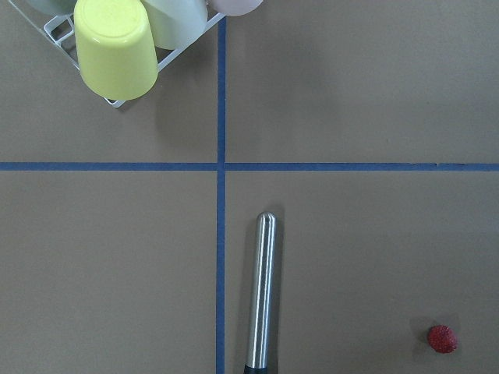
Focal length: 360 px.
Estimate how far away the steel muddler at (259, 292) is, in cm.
41.1
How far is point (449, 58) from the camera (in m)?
0.457
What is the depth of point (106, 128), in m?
0.438
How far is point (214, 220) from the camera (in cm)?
43.4
